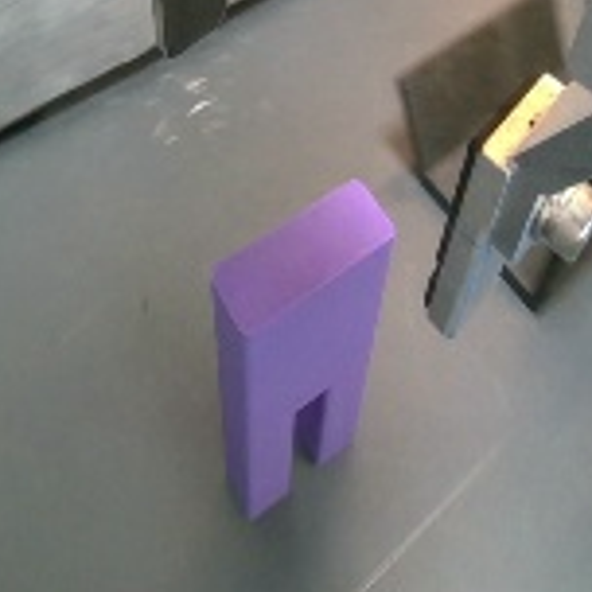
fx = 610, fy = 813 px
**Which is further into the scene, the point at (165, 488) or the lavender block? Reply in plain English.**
From the camera's viewpoint, the farther of the point at (165, 488) and the lavender block is the point at (165, 488).

